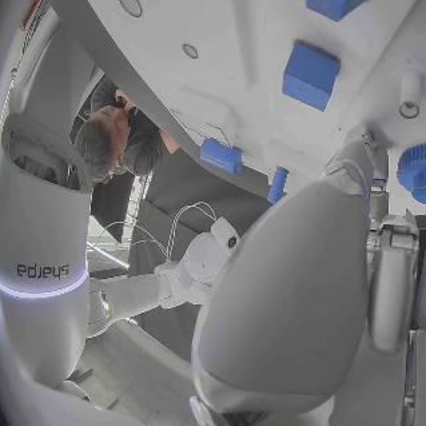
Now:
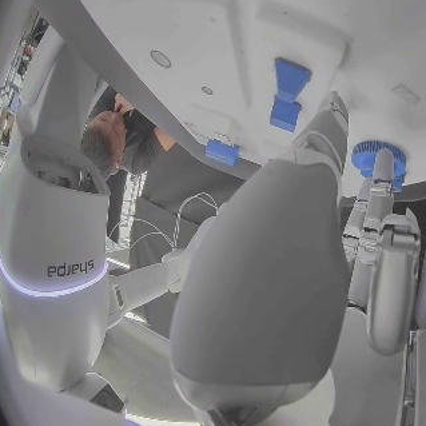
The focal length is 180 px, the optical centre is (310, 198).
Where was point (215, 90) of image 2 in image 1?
[201, 51]
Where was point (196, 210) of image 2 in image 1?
[196, 220]
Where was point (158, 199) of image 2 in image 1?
[161, 204]
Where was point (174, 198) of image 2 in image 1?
[175, 204]
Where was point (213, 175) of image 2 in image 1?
[217, 184]
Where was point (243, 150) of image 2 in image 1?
[246, 154]
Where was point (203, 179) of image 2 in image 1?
[207, 188]
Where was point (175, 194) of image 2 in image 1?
[177, 200]
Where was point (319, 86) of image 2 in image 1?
[388, 15]
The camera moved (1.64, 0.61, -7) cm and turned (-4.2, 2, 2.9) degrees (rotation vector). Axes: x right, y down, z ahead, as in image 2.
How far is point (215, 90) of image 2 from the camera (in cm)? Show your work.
Match in image 1: (201, 51)
Lens distortion: too large to triangulate
Estimated depth ≈ 14.7 cm
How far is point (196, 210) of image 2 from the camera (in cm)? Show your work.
Match in image 1: (196, 220)
Lens distortion: too large to triangulate
Estimated depth ≈ 117.9 cm
